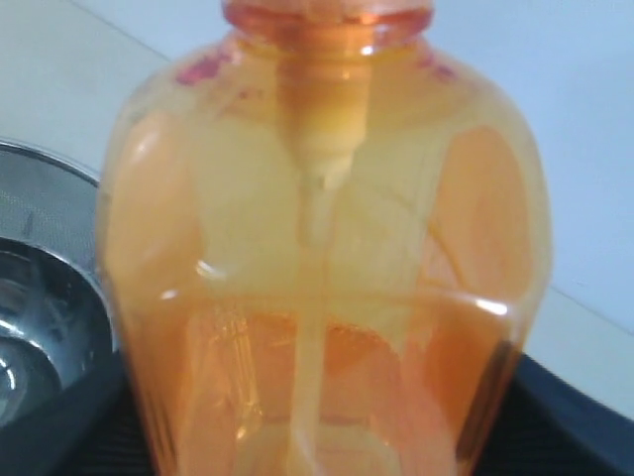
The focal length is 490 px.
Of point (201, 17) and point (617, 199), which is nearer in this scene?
point (617, 199)

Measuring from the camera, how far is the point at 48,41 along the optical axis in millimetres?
480

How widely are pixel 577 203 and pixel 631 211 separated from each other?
36 millimetres

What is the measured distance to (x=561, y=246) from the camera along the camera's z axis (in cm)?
40.0

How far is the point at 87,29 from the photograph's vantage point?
51.8 cm

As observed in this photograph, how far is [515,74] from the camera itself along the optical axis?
35.7 centimetres

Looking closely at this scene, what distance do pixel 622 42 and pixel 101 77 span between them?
41.9 cm

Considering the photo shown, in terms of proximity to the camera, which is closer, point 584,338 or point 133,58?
point 584,338

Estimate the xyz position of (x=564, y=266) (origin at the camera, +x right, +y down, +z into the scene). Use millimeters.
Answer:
(205, 40, 407)

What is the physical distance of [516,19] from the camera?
0.340 meters

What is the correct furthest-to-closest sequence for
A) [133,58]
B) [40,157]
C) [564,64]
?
[133,58], [564,64], [40,157]

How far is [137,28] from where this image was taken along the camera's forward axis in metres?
0.513

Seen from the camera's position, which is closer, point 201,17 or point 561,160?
point 561,160

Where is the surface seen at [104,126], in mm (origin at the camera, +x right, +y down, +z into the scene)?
(-173, -75, 403)

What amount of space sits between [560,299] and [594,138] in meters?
0.142

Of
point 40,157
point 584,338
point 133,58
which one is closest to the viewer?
point 40,157

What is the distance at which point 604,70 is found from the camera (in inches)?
12.84

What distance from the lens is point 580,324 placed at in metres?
0.401

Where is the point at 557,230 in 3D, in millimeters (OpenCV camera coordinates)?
(193, 10, 394)

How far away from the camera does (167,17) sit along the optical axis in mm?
481

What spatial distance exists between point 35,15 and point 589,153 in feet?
1.768

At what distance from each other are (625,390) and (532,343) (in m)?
0.074

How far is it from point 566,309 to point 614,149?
0.139 m
